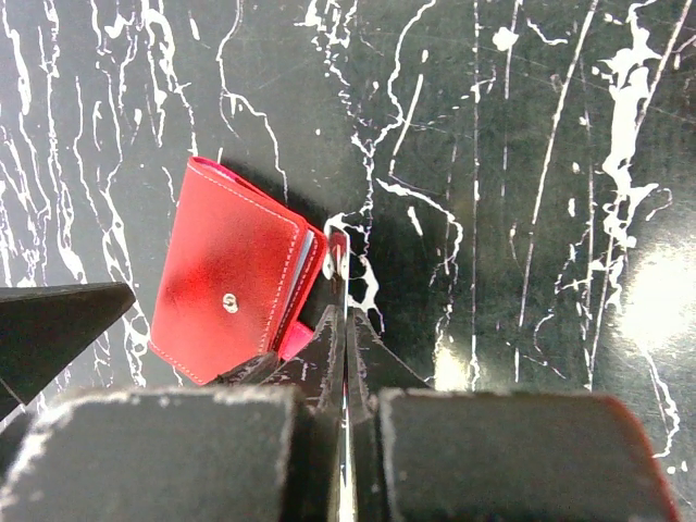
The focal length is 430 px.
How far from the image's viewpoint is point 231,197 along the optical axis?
0.179 metres

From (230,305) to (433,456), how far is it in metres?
0.170

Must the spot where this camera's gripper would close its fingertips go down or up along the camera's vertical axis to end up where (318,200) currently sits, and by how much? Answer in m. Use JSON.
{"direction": "up", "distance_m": 0.046}

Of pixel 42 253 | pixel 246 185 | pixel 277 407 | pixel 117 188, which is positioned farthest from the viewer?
pixel 42 253

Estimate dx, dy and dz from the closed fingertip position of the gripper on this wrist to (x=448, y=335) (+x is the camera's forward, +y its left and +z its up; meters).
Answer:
(0.009, -0.038, -0.007)

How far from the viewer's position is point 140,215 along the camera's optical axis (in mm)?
240

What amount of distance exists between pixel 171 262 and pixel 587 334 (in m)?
0.180

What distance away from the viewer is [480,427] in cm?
3.3

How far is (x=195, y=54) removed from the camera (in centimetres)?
20.0

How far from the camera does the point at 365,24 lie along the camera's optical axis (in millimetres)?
155

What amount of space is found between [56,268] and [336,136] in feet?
0.808

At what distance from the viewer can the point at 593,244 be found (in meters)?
0.130

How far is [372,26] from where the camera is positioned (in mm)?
154

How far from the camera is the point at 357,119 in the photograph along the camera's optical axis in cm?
16.3

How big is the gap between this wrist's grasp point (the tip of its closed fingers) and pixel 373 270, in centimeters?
2.9

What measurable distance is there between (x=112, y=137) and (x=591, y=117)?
0.240 m

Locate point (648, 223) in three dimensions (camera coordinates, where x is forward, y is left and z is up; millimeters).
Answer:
(122, -86, 12)

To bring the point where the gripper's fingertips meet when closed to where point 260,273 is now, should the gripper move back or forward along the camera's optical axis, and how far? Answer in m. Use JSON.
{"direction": "forward", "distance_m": 0.029}

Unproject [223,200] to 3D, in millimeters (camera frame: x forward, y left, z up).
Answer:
(181, 55, 28)

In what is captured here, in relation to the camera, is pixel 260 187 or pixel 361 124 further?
pixel 260 187

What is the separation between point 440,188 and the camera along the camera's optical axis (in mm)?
151

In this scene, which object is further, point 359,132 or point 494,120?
point 359,132

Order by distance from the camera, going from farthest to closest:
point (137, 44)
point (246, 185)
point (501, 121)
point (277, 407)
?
point (137, 44) > point (246, 185) > point (501, 121) > point (277, 407)

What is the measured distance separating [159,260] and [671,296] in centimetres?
23.2

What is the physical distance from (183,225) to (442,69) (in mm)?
131

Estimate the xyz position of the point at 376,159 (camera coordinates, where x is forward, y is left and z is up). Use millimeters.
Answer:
(161, -9, 40)

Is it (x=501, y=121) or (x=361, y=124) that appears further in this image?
(x=361, y=124)
